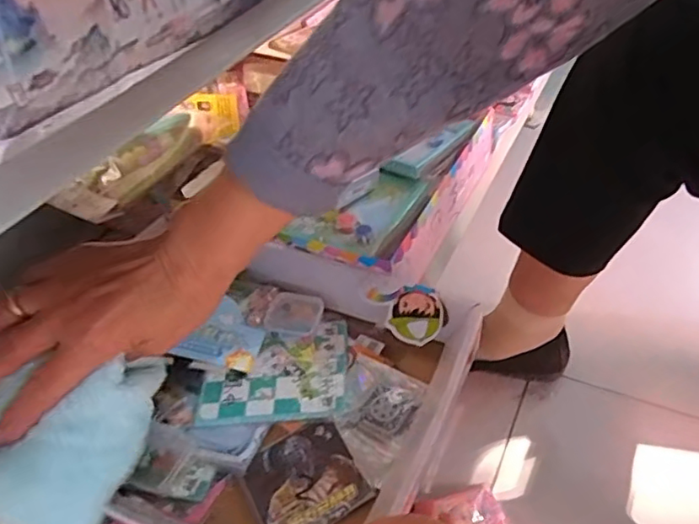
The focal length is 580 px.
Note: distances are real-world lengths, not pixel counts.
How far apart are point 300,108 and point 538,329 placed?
1.369ft

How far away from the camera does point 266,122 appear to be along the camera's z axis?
342 mm

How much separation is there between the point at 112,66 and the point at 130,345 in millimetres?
199

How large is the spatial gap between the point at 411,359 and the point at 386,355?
23 mm

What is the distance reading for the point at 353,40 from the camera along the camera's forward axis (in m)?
0.30

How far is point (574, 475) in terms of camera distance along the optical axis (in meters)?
0.60

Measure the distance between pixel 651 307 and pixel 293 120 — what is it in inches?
24.48

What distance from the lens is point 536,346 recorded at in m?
0.64

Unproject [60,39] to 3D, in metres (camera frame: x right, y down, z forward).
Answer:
(-0.094, -0.074, 0.215)

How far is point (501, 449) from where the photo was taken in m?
0.63

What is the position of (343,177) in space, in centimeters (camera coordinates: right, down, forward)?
(-0.2, -5.0, 35.0)

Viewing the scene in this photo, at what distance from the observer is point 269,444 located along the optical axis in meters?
0.48

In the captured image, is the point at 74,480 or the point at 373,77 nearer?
the point at 373,77

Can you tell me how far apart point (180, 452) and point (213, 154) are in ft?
1.01

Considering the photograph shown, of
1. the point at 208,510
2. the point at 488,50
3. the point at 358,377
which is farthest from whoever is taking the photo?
the point at 358,377

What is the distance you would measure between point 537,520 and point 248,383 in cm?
33.0

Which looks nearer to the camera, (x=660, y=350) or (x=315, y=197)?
(x=315, y=197)

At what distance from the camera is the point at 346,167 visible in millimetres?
345

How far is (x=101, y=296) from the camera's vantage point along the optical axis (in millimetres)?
382

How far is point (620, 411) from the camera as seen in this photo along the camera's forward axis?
2.116ft

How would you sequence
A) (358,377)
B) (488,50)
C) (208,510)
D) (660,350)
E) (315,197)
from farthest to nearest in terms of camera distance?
(660,350) → (358,377) → (208,510) → (315,197) → (488,50)

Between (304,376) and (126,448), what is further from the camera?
(304,376)

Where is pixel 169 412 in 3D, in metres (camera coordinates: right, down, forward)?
(-0.142, 0.122, 0.495)
